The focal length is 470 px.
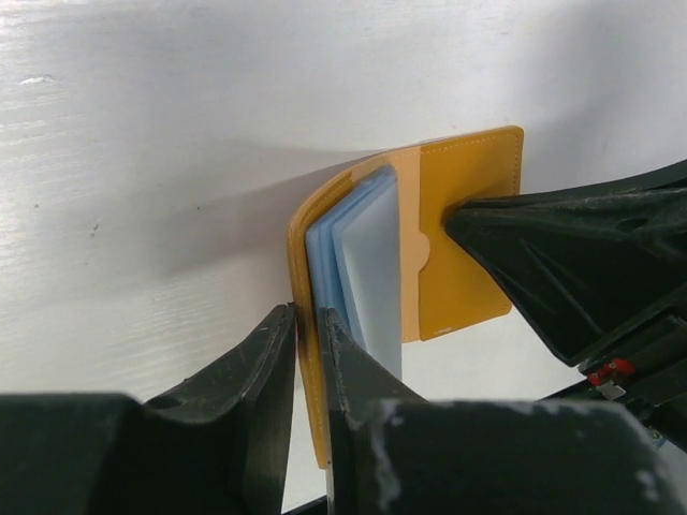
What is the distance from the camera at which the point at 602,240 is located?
0.17 meters

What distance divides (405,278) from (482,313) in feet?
0.21

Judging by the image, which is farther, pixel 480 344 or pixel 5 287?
pixel 480 344

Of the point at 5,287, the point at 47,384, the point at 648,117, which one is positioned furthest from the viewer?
the point at 648,117

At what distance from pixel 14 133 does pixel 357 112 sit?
11.9 centimetres

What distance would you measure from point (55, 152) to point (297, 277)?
3.46 inches

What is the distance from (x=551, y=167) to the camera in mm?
248

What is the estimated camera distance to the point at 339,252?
0.496 ft

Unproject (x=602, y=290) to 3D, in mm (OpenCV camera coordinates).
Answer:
(97, 12, 178)

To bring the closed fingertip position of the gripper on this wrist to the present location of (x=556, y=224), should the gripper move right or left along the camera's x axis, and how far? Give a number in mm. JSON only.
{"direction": "right", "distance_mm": 91}

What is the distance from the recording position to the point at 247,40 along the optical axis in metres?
0.16

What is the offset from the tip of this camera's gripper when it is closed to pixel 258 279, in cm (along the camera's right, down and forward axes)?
(-2.5, -0.9, 4.8)

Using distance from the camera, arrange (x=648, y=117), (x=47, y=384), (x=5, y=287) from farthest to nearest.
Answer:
1. (x=648, y=117)
2. (x=47, y=384)
3. (x=5, y=287)

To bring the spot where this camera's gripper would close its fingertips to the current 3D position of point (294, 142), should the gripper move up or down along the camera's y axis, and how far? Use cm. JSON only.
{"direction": "up", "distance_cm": 6.3}

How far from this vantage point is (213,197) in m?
0.17

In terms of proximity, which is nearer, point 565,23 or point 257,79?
point 257,79

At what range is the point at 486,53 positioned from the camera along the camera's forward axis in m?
0.20

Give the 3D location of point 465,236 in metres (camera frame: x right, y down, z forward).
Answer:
(0.055, -0.009, 0.215)

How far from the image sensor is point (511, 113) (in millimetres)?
222

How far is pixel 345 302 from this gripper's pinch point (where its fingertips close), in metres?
0.01

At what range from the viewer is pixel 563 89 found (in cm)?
23.0

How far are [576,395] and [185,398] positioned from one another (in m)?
0.36

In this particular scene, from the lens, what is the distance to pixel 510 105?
0.720 feet

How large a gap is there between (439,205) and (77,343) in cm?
16.6

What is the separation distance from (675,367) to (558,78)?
140 millimetres

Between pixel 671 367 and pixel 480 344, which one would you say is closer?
pixel 671 367

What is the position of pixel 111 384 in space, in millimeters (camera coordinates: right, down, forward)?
(-96, 53, 187)
